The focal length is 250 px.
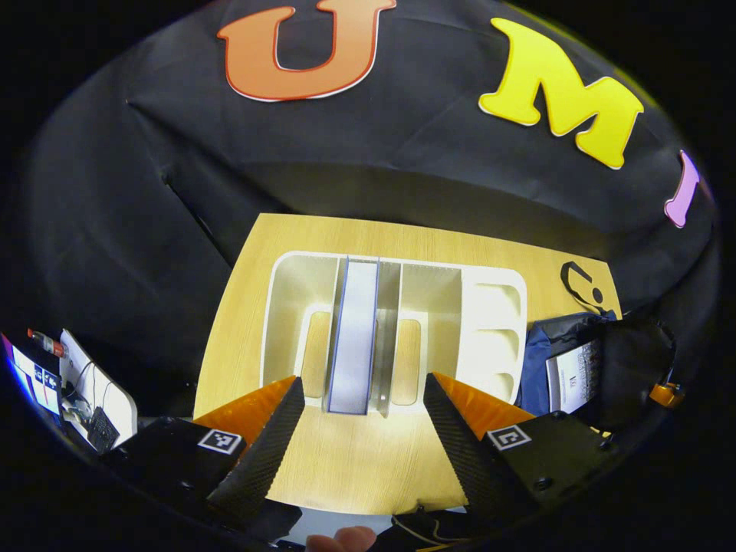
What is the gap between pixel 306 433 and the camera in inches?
12.98

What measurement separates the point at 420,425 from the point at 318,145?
1.984 feet

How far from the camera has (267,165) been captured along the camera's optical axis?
439mm

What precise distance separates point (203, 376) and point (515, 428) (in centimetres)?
49.4

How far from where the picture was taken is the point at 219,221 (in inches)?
23.47

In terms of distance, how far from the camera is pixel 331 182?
0.481 metres

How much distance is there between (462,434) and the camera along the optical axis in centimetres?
7.8

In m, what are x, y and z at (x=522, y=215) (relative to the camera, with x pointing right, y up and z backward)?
(0.370, 0.165, -0.488)

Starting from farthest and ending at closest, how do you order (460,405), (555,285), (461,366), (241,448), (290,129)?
(555,285) > (290,129) > (461,366) > (460,405) > (241,448)

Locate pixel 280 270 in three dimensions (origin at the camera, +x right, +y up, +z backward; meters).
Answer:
(-0.109, 0.008, -0.295)

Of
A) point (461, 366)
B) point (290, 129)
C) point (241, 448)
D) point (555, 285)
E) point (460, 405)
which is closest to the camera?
point (241, 448)

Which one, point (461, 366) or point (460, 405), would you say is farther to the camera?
point (461, 366)

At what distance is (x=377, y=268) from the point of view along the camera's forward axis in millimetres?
301

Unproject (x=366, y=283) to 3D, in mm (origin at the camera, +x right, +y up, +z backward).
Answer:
(-2, -10, -292)

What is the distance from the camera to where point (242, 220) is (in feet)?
1.944

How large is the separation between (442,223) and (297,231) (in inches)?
13.46

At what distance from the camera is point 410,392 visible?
0.373 metres

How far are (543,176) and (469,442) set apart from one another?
0.546 m

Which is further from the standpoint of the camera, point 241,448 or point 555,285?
point 555,285

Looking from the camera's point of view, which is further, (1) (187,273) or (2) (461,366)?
(1) (187,273)

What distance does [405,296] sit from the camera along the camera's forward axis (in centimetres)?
38.5

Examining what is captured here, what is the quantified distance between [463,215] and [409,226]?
134mm

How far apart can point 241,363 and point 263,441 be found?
373mm
